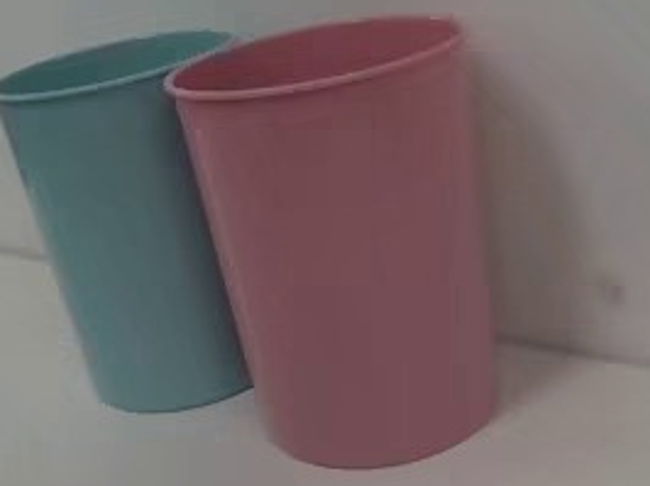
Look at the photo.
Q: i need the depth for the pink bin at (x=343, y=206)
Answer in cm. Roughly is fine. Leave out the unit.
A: 47
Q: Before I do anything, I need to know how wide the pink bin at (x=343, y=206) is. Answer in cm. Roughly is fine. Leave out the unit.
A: 14
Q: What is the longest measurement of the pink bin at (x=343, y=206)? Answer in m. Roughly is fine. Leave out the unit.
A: 0.27
